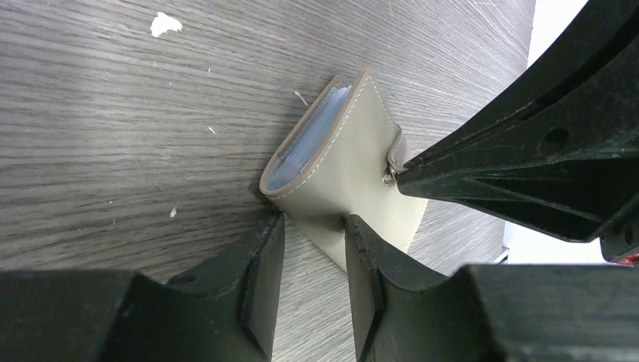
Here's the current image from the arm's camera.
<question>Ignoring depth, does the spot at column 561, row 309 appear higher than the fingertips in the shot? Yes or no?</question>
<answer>No.</answer>
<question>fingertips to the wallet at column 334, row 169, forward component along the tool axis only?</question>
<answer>Approximately 0.4 inches.</answer>
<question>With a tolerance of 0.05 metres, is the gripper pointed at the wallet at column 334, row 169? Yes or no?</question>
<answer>yes</answer>
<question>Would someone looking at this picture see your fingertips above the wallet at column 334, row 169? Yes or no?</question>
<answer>No.</answer>
